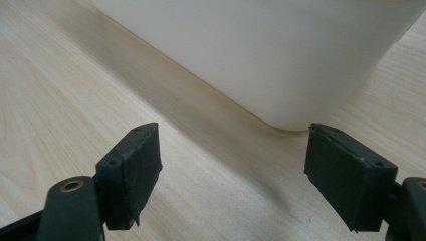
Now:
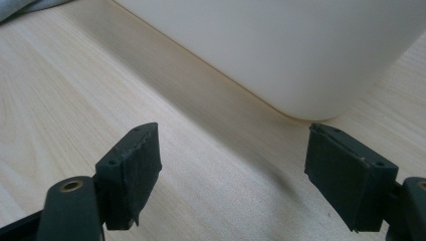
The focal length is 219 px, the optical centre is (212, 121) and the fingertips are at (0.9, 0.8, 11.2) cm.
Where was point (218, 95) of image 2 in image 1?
[207, 108]
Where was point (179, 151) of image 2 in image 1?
[169, 161]
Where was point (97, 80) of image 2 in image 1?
[93, 95]
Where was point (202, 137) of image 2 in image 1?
[191, 147]
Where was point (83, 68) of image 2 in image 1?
[80, 83]
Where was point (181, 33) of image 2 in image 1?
[172, 49]
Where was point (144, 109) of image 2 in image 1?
[137, 122]
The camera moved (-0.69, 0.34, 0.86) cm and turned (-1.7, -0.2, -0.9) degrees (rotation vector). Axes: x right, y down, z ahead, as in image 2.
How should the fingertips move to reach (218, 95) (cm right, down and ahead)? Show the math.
In image 1: (207, 108)
Lens distortion: small
With the camera's turn undone = (207, 108) rotated by (1.7, 0.2, 0.9) degrees = (208, 101)
Disparity in x = 208 - 218 = -10 px
Pixels from centre = 208 - 212 = -4 px
Depth = (focal length * move right - pixels from centre * move ahead) / disparity = (219 * (-0.69) - (-4) * 0.86) / (-10) = (-151.11 - (-3.44)) / (-10) = -147.67 / (-10) = 14.8 cm
Right of the camera = (x - centre x) * depth / focal length = (218 - 212) * 14.8 / 219 = 0.4 cm
Down from the camera = (y - centre y) * depth / focal length = (95 - 121) * 14.8 / 219 = -1.8 cm
From the fingertips = (right, down, depth) - fingertips = (0.4, -1.8, 14.8) - (0.9, 0.8, 11.2) = (-0.5, -2.6, 3.6) cm
Between the fingers? no
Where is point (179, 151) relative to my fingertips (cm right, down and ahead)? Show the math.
In image 1: (169, 161)
Lens distortion: small, but the parallax is too slight for a reliable depth
Depth by eye ≈ 12.9 cm
Right of the camera = (x - centre x) * depth / focal length = (179 - 212) * 12.9 / 219 = -1.9 cm
Down from the camera = (y - centre y) * depth / focal length = (151 - 121) * 12.9 / 219 = 1.8 cm
From the fingertips = (right, down, depth) - fingertips = (-1.9, 1.8, 12.9) - (0.9, 0.8, 11.2) = (-2.8, 1.0, 1.7) cm
Between the fingers? maybe
